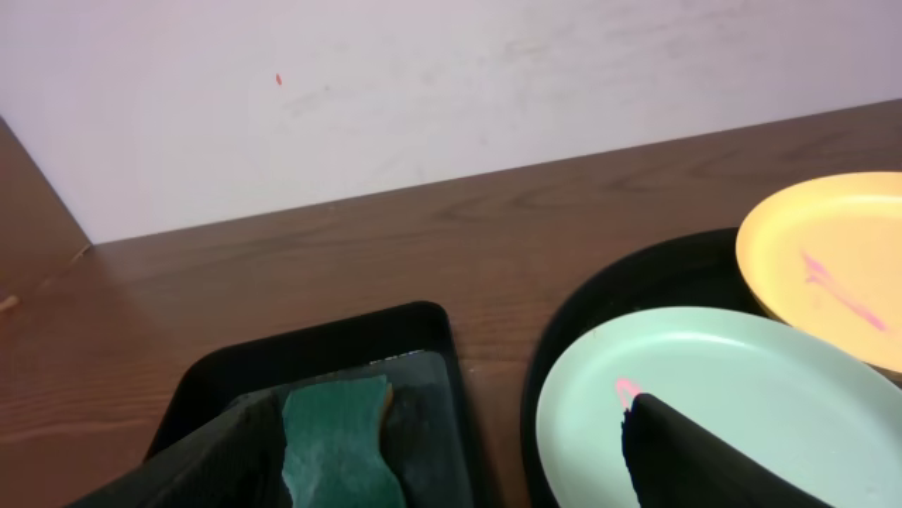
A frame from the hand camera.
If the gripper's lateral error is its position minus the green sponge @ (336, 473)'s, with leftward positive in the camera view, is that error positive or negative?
negative
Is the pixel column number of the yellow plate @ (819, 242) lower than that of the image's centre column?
no
